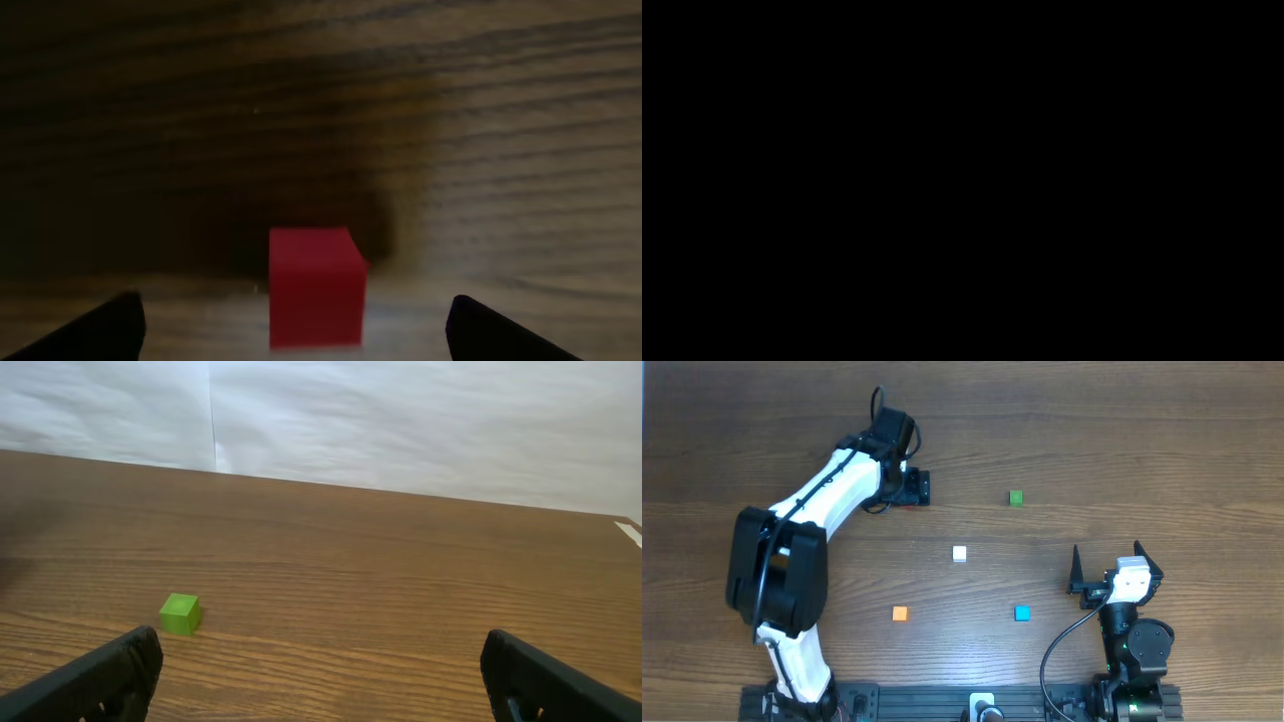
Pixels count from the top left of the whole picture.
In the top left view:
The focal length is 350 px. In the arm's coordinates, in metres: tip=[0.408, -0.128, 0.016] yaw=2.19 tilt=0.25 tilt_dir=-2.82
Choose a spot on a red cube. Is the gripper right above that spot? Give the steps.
Red cube: pixel (315, 285)
Going straight down, the gripper lands at: (292, 314)
Gap right in the image: about 0.005 m
Gap up in the image: about 0.011 m
Image right, in the arm's axes = (cos(yaw), sin(yaw)) = (cos(2.19), sin(2.19)) = (-0.580, 0.814)
Image up, in the arm's axes = (-sin(yaw), cos(yaw)) = (-0.814, -0.580)
Move = gap right * image right + gap up * image up = 0.005 * (-0.580, 0.814) + 0.011 * (-0.814, -0.580) = (-0.012, -0.002) m
Target = tip + move = (0.408, -0.128) + (-0.012, -0.002) = (0.396, -0.130) m
Length of the move = sqrt((-0.012)^2 + (-0.002)^2) = 0.012 m
Lined up (within 0.02 m)? 0.012 < 0.02, so yes
